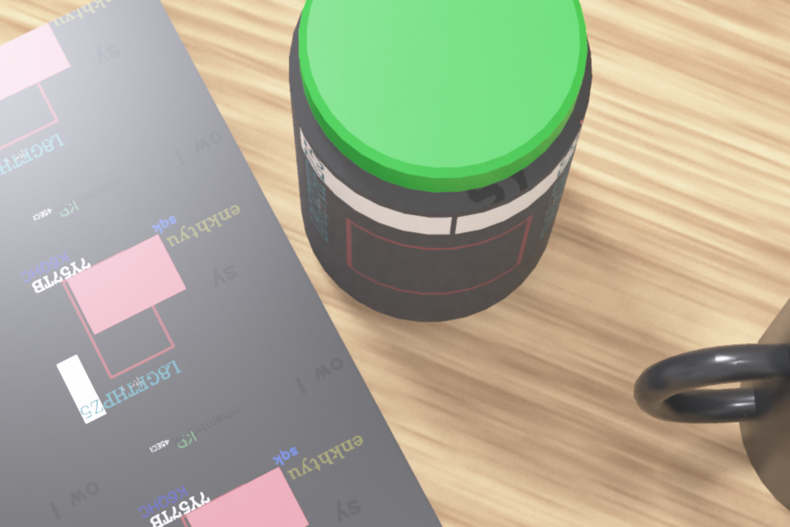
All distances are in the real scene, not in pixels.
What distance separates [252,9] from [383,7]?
151 millimetres

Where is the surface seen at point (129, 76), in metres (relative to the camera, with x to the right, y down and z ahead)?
(-0.080, -0.056, 0.652)

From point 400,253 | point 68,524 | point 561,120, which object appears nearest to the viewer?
point 561,120

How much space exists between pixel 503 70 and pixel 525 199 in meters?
0.039

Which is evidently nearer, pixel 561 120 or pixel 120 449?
pixel 561 120

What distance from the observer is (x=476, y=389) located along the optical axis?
63.9 cm

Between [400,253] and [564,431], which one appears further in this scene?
[564,431]

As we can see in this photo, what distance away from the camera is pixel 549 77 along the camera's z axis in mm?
522

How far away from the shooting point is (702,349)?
1.855ft

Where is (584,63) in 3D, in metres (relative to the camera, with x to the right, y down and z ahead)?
(0.046, -0.048, 0.525)

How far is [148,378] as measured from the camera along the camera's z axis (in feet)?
2.056

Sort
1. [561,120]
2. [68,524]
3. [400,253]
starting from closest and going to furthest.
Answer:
1. [561,120]
2. [400,253]
3. [68,524]

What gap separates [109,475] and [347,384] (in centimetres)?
7.3

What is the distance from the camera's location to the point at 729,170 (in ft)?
2.160

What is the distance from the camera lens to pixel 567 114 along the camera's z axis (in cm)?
52.4

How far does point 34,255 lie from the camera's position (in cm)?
63.6

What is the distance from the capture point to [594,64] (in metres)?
0.667

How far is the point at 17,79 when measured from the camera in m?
0.651

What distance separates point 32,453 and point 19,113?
4.07 inches

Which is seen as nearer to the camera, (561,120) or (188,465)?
(561,120)

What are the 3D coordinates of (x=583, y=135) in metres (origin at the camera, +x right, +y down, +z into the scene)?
(0.057, -0.039, 0.661)

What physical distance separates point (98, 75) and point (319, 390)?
0.118m

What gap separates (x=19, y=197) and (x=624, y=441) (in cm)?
19.2
